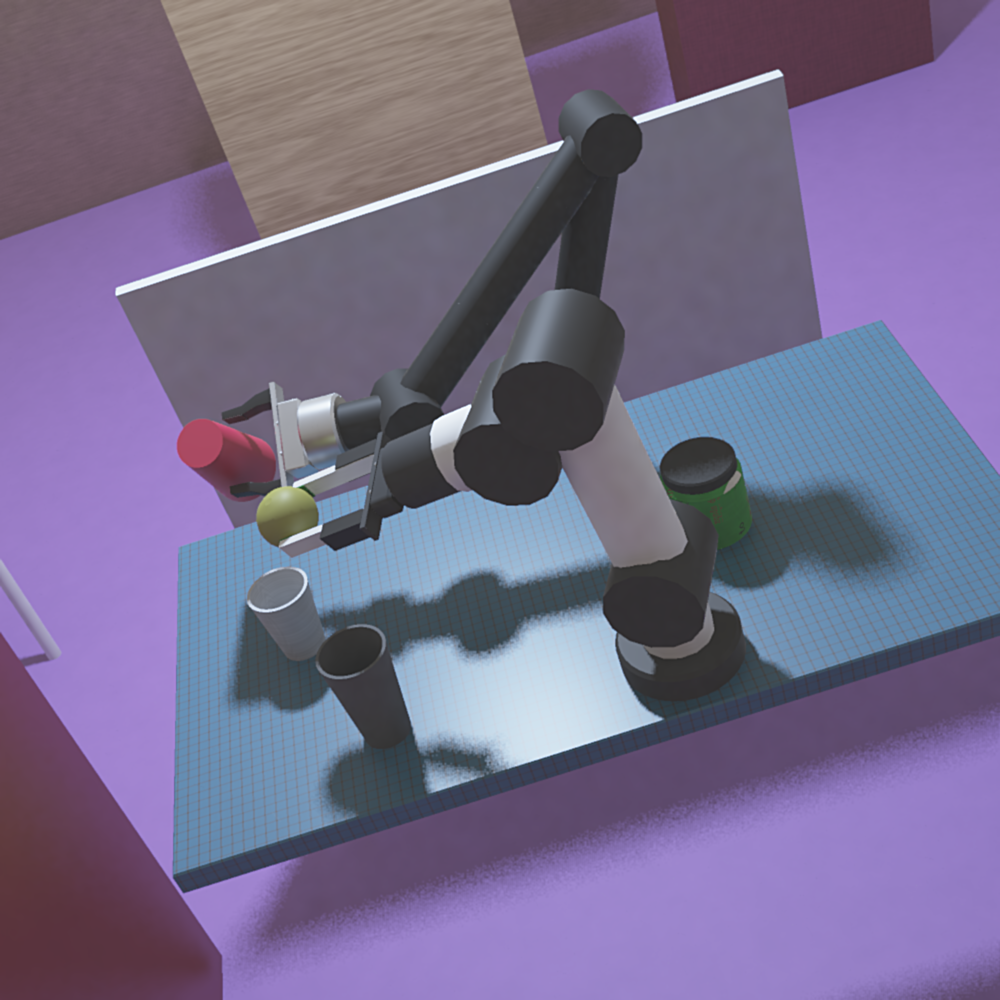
point x=325, y=537 depth: 133 centimetres
Euclidean distance the jar at x=709, y=484 to the cup at x=288, y=611: 45 centimetres
point x=980, y=131 compared to the jar at x=709, y=484, nearer: The jar at x=709, y=484
viewer distance to the cup at x=288, y=611: 149 centimetres
